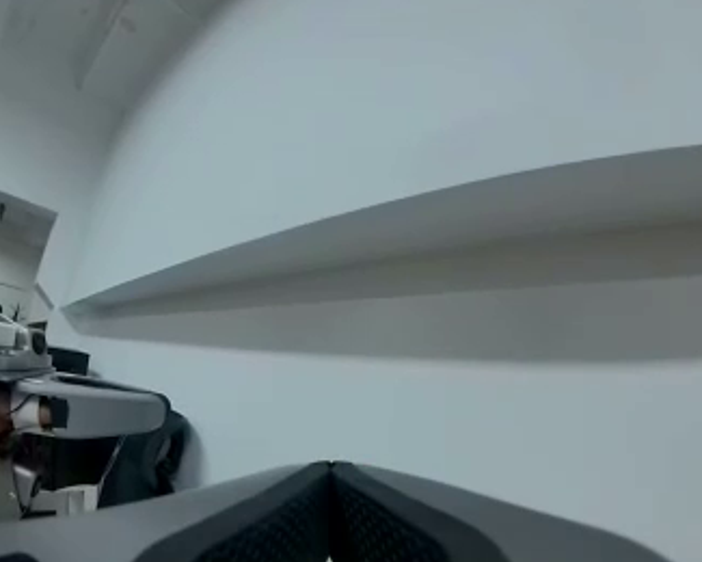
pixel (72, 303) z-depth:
153 centimetres.
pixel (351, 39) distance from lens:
52 centimetres.
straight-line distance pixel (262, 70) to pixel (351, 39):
30 centimetres.
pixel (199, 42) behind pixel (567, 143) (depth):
114 centimetres.
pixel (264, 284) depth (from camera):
71 centimetres.
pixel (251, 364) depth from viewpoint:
66 centimetres.
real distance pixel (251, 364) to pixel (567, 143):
65 centimetres.
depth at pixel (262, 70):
71 centimetres.
